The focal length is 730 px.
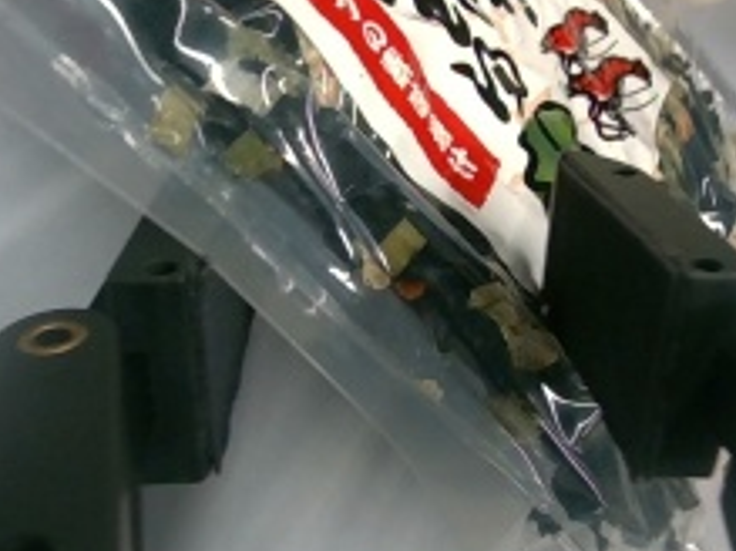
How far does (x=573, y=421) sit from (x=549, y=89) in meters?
0.063

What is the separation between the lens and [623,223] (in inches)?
3.54

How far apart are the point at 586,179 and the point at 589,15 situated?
0.257 feet

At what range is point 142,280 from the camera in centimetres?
7.9

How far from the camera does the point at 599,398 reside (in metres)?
0.097

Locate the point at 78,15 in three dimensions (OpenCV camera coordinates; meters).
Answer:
(-0.036, -0.033, 0.089)

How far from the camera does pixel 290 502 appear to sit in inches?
4.24

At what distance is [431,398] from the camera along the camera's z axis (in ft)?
0.328

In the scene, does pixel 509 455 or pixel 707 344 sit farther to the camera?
pixel 509 455

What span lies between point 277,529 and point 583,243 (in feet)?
0.192

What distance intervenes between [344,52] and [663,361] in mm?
58

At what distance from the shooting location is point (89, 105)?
8.9cm

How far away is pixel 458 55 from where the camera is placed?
0.376ft

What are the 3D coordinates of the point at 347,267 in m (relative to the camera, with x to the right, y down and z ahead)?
(-0.003, -0.001, 0.097)

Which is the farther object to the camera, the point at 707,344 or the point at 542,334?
the point at 542,334

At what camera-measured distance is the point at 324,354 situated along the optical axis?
3.87 inches

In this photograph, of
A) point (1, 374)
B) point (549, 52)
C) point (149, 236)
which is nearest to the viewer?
point (1, 374)

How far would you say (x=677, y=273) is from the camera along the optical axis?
7.9cm

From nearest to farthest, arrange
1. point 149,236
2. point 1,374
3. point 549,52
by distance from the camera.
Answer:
point 1,374, point 149,236, point 549,52

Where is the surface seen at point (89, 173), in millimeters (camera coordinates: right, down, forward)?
(-37, -14, 96)

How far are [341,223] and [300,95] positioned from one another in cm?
1.8

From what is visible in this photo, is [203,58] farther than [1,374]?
Yes
